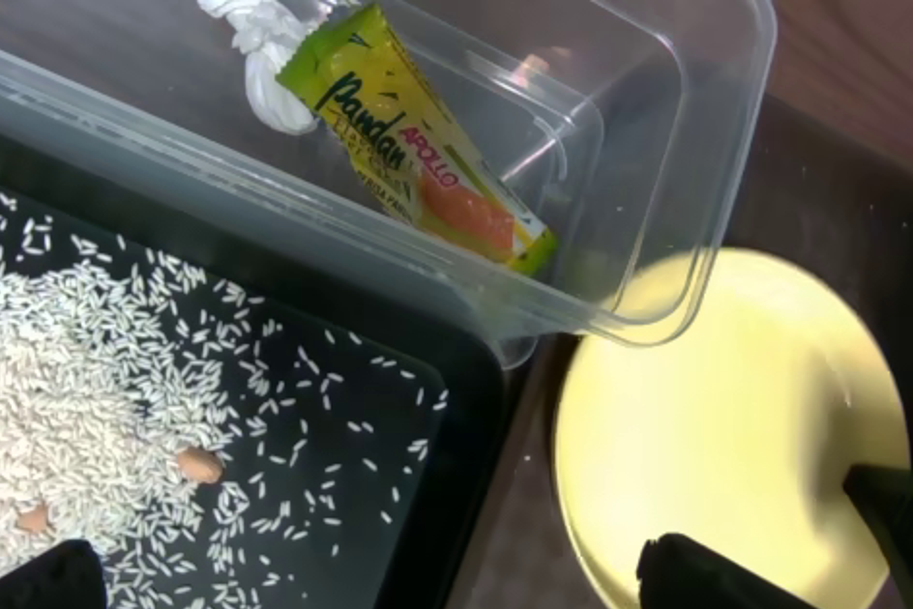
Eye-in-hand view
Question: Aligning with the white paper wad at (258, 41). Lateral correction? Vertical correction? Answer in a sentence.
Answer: Aligning the claw with the white paper wad at (258, 41) in the gripper frame takes 4.3 cm to the left and 7.2 cm up.

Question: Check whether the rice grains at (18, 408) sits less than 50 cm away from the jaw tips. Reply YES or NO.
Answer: YES

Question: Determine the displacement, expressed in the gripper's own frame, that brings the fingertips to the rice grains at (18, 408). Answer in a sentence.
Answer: The hand-frame displacement from the fingertips to the rice grains at (18, 408) is 13.4 cm to the left, 5.5 cm down and 13.6 cm forward.

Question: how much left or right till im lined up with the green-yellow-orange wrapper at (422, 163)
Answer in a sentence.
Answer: The side offset from the fingertips to the green-yellow-orange wrapper at (422, 163) works out to 2.3 cm to the right.

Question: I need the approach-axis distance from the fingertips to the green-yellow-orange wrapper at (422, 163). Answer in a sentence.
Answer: In the pointing direction, the distance still to close between the jaws and the green-yellow-orange wrapper at (422, 163) is 19.4 cm.

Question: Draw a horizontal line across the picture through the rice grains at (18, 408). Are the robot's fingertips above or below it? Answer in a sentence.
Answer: In the picture, the robot's fingertips are below the rice grains at (18, 408).

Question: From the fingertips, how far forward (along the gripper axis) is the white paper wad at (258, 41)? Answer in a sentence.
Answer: Counting only the direction the gripper points, the white paper wad at (258, 41) is ahead of the jaw tips by 20.9 cm.

